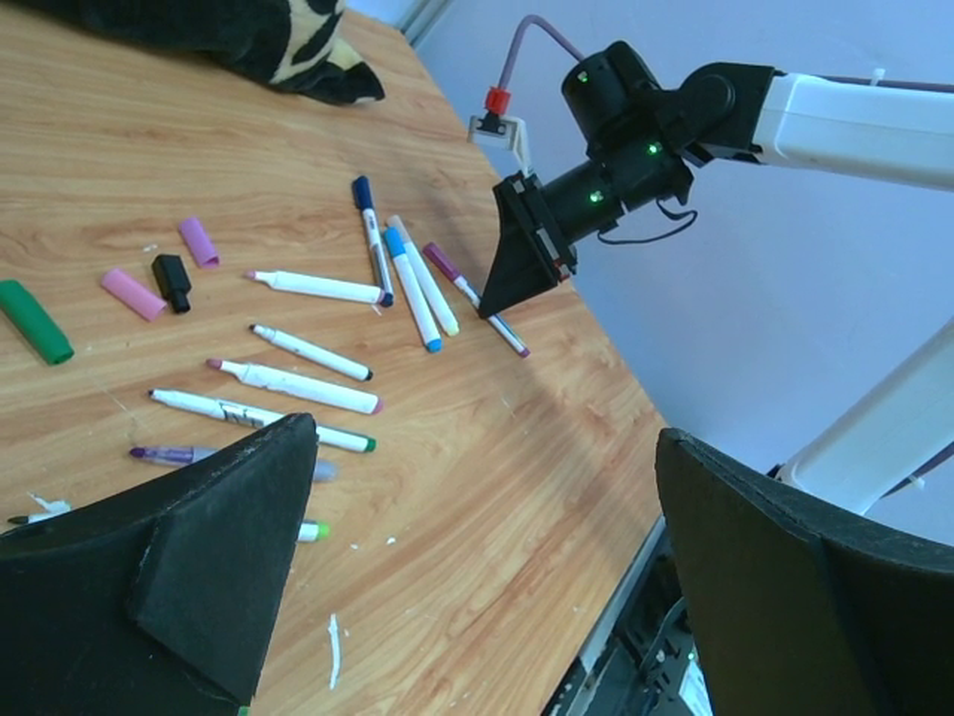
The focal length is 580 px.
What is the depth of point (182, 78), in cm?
43.0
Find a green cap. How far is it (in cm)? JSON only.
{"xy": [24, 312], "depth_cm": 25.6}
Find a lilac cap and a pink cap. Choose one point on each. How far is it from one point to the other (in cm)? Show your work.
Lilac cap: at (433, 252), depth: about 54.4 cm
Pink cap: at (117, 282), depth: about 29.7 cm
Offset across the image: about 15.3 cm
Depth offset = 54.4 - 29.7 = 24.7 cm
Distance = sqrt(offset across the image^2 + depth offset^2) = sqrt(15.3^2 + 24.7^2) = 29.1 cm
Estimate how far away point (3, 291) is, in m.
0.25
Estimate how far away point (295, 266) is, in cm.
41.0
